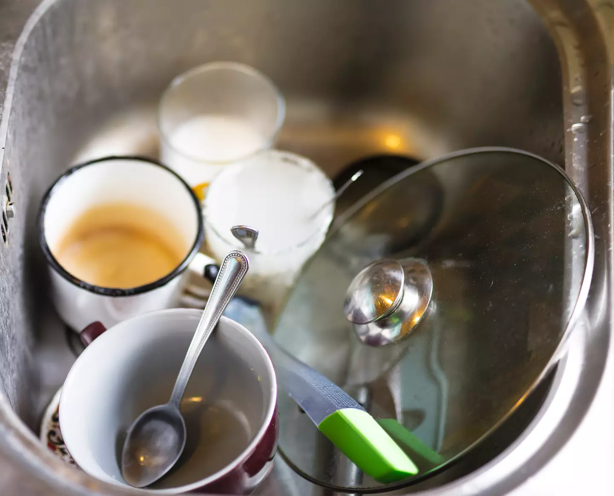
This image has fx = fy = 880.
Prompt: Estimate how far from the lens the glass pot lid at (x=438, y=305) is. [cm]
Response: ~45.1 centimeters

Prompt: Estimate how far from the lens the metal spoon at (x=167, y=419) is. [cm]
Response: ~46.5 centimeters

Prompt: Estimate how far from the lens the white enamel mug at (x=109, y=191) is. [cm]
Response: ~55.0 centimeters

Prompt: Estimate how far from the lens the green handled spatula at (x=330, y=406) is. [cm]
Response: ~43.9 centimeters

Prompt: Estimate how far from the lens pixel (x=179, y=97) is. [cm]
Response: ~62.9 centimeters

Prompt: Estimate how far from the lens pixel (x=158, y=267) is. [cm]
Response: ~55.7 centimeters

